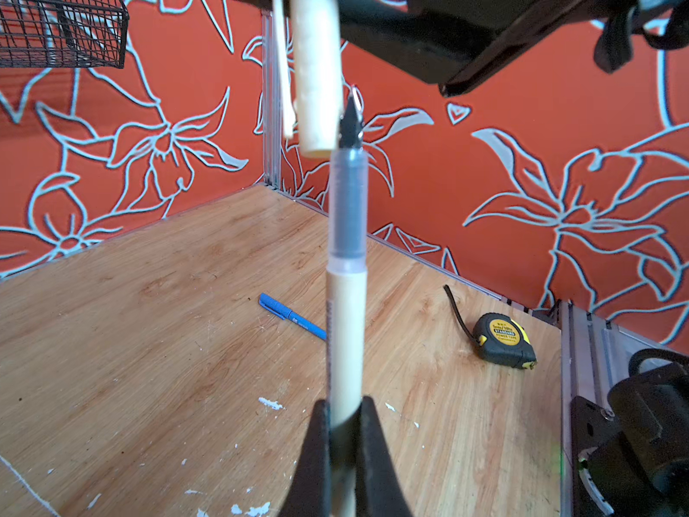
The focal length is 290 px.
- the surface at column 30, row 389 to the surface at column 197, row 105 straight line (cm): 50.3
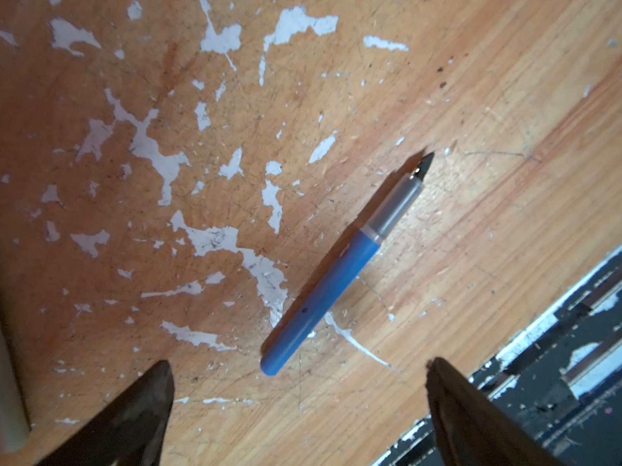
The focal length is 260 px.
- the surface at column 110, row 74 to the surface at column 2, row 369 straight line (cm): 13.9
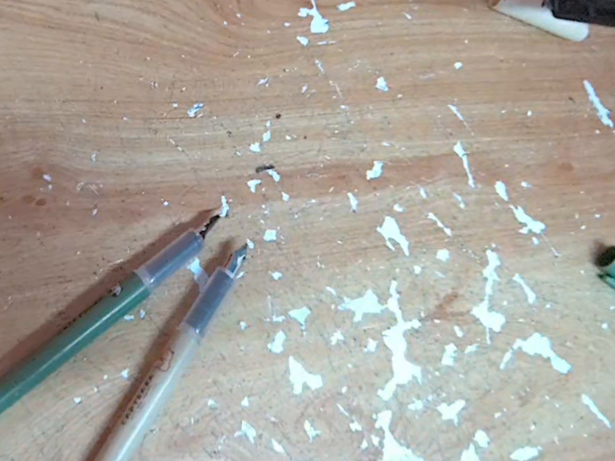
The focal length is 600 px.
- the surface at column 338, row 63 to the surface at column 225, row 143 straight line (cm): 7.6
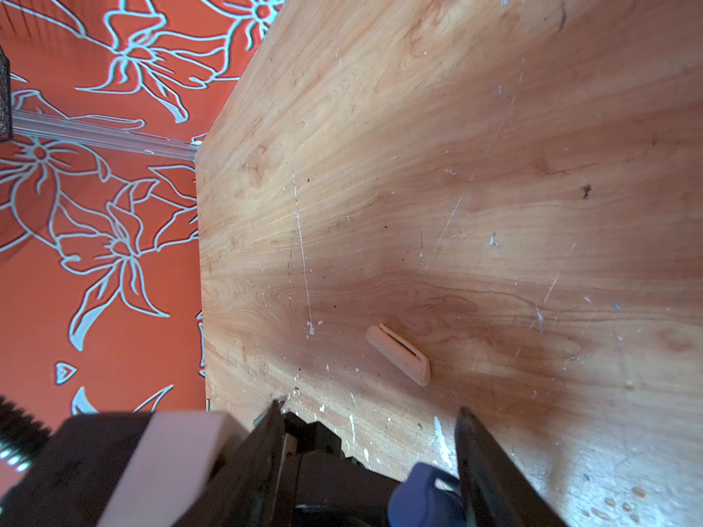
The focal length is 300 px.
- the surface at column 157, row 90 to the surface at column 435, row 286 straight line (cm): 65.6
